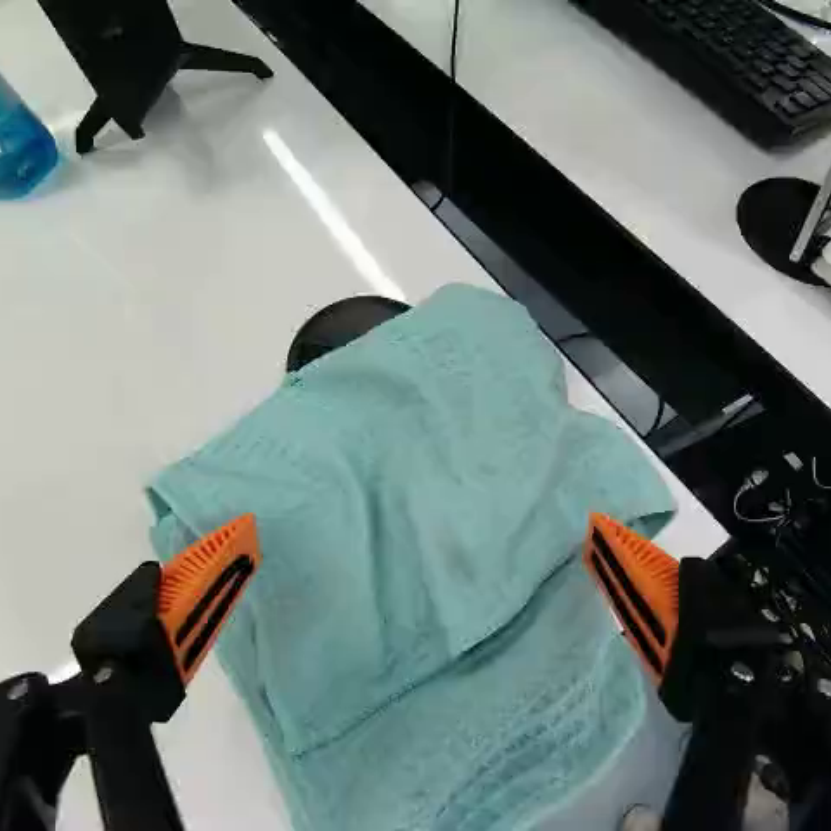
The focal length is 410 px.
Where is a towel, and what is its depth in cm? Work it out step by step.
Pixel: (426, 658)
Opposite edges: (313, 362), (560, 797)
Span in pixels = sqrt((560 - 313)^2 + (797 - 362)^2) = 500 px
True span: about 20.7 cm
Depth = focal length * true span / span in pixels = 410 * 20.7 / 500 = 17.0 cm
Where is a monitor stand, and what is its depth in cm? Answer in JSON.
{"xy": [773, 208], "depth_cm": 26.5}
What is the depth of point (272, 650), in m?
0.169
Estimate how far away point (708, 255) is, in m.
0.254
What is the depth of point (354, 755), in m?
0.158
